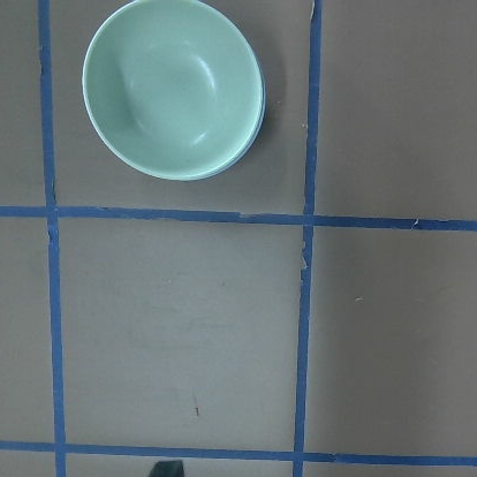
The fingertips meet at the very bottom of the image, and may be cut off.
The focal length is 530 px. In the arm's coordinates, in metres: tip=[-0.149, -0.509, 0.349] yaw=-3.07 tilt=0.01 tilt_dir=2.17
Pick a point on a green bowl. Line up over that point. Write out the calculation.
Green bowl: pixel (173, 103)
Going straight down, the gripper lands at: (316, 292)
Offset right in the picture ≈ -0.123 m
Offset up in the picture ≈ 0.175 m
Picture right, in the arm's axes = (cos(yaw), sin(yaw)) = (cos(-3.07), sin(-3.07)) = (-0.997, -0.072)
Picture up, in the arm's axes = (-sin(yaw), cos(yaw)) = (0.072, -0.997)
Move = offset right · picture right + offset up · picture up = -0.123 · (-0.997, -0.072) + 0.175 · (0.072, -0.997) = (0.135, -0.166) m
New position = tip + move = (-0.149, -0.509) + (0.135, -0.166) = (-0.014, -0.675) m
Distance to move = √(0.135² + (-0.166)²) = 0.214 m
Lined up before moving (within 0.02 m)? 0.214 ≥ 0.02, so no
